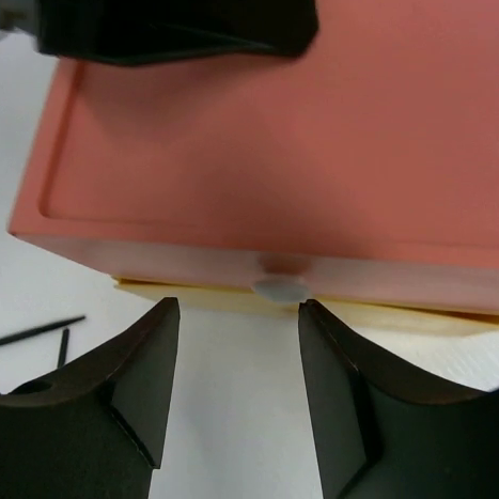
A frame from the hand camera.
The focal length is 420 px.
<question>For alignment with the thin stick at (51, 327), would you move the gripper left or right?</question>
<answer>left</answer>
<question>The thin stick at (51, 327): how far in front of the fingers, along the direction the hand points, in inches? Just the number.</question>
<answer>2.7</answer>
